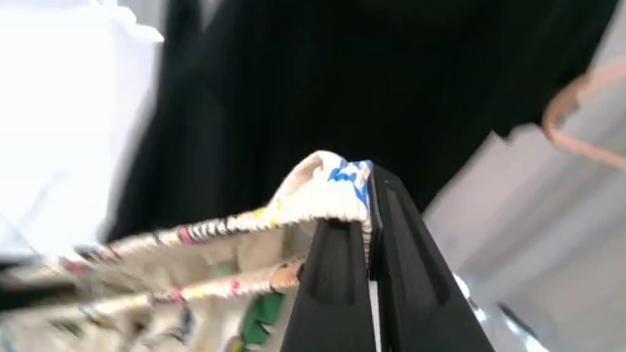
Can you tell how much farther the camera is from pixel [118, 145] than from pixel [91, 232] (feet)? Answer in a sentence. How much farther pixel [118, 145] is than pixel [91, 232] from the camera: 0.7 ft.
which is nearer, pixel [558, 203] or pixel [59, 33]
Answer in a sentence. Comparing how far pixel [558, 203] and pixel [59, 33] are from the camera, the nearer is pixel [558, 203].
Between pixel [558, 203] and pixel [96, 199], what's the distance (feet)? Tell me briefly. Straight-line distance, pixel [558, 203] to pixel [96, 199]: 4.0 ft.
Please tell me whether pixel [96, 199] or pixel [15, 42] is farther from the camera. Answer in a sentence. Comparing pixel [15, 42] and pixel [96, 199], the more distant object is pixel [15, 42].
